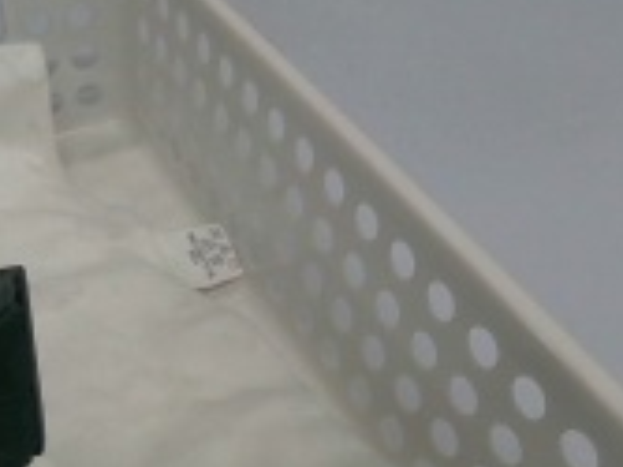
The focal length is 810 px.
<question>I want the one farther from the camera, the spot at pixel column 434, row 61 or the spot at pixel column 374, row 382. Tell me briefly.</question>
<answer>The spot at pixel column 434, row 61 is further.</answer>
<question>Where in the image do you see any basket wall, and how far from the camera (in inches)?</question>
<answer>column 449, row 356, 6.8 in</answer>
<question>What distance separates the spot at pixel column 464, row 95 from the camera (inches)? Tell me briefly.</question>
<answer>13.9 in or so.</answer>
